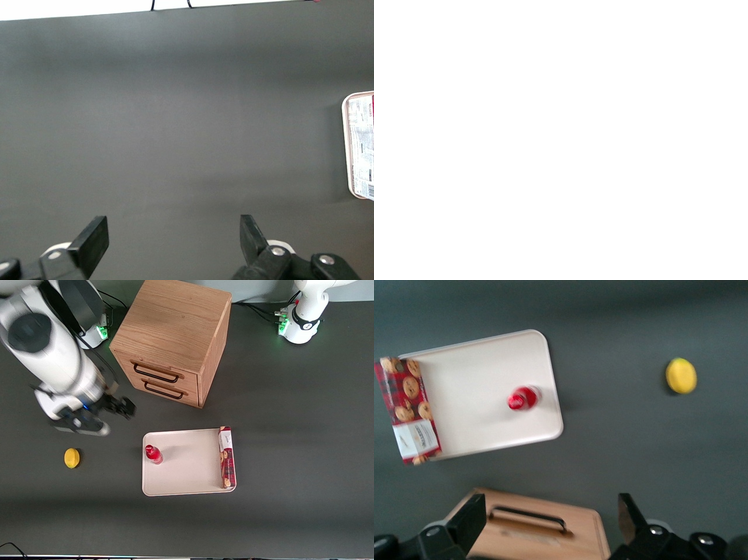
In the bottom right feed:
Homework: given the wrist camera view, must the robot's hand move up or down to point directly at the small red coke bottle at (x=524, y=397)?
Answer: up
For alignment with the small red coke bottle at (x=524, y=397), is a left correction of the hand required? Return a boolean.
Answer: true
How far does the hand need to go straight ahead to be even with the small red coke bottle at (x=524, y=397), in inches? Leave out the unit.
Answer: 11.4
